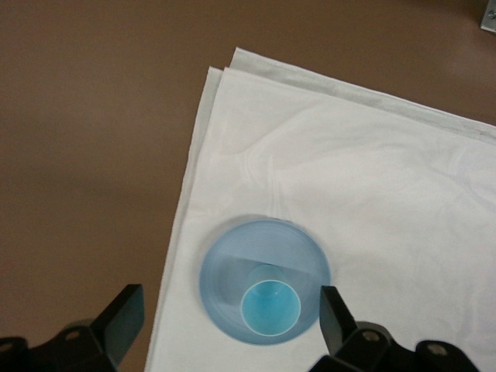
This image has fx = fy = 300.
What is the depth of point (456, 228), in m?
0.47
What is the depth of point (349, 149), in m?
0.45
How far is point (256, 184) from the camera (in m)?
0.45
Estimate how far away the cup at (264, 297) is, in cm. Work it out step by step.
Physical size ≈ 9.8 cm
Edges: (249, 275), (286, 331)
Size in pixels = √((286 - 249)² + (331 - 275)²) = 67 px
Distance from the camera = focal length × physical size / size in pixels = 300 × 9.8 / 67 = 43.9 cm
